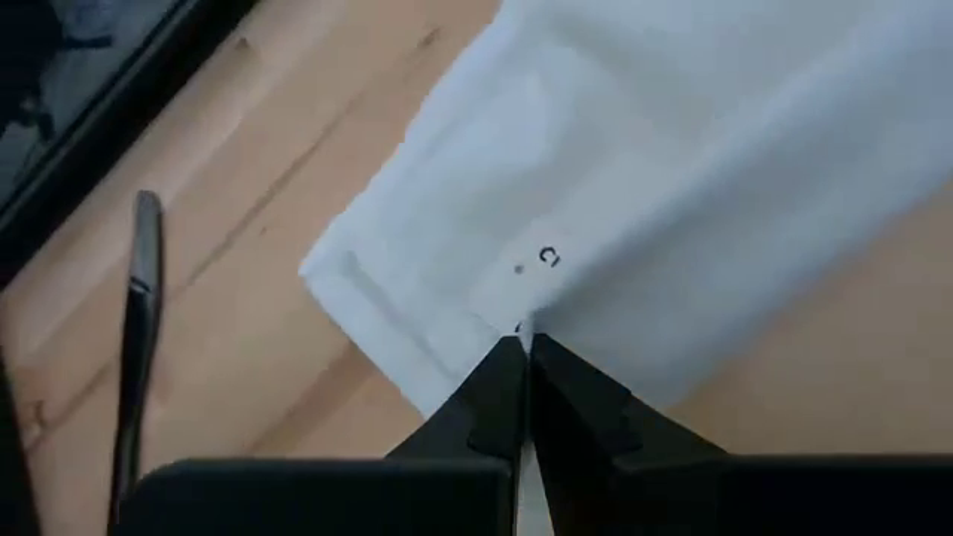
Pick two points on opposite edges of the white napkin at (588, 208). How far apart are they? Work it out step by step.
Physical span ≈ 16.8 cm
Edges: (347, 208), (907, 208)
Apparent span = 907 - 347 = 560 px
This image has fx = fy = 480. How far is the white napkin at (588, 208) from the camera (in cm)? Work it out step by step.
Distance = focal length · physical span / apparent span = 480 · 16.8 / 560 = 14.4 cm
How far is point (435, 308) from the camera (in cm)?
15.9
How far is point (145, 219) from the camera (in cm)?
23.1
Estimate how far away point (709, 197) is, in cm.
12.9
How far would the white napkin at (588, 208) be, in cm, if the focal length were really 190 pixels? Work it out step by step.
Distance = focal length · physical span / apparent span = 190 · 16.8 / 560 = 5.7 cm
